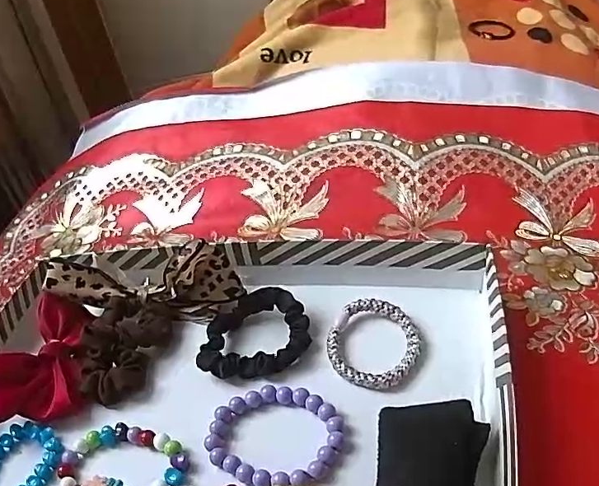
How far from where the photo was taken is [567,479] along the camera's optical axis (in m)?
0.201

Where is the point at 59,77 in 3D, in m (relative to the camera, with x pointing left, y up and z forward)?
(0.375, 0.290, 0.736)

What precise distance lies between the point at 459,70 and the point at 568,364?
29.1cm

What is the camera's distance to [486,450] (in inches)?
8.51

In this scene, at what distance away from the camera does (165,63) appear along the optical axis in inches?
32.93

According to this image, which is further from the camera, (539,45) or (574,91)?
(539,45)

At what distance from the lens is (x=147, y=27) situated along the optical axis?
0.797 meters

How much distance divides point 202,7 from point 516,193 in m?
0.608

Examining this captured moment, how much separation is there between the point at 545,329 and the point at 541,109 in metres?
0.227

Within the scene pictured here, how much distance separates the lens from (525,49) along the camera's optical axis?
45.4 centimetres

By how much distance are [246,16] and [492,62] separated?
45.3cm

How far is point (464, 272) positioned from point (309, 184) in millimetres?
158

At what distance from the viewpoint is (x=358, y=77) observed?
463 mm

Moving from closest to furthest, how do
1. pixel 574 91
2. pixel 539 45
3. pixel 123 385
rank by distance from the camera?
pixel 123 385
pixel 574 91
pixel 539 45

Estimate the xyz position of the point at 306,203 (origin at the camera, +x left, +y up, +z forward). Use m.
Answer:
(-0.005, 0.032, 0.411)

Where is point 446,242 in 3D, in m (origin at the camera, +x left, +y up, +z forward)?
(-0.087, 0.003, 0.298)

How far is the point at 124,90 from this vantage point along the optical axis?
86.5cm

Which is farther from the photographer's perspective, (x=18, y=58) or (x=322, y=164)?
(x=18, y=58)

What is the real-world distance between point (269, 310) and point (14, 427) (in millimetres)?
181

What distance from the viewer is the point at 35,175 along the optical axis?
71.1 centimetres

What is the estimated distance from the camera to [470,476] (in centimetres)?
19.3

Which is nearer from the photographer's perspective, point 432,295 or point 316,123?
point 432,295

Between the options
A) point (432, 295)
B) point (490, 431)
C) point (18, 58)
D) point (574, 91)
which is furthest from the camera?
point (18, 58)
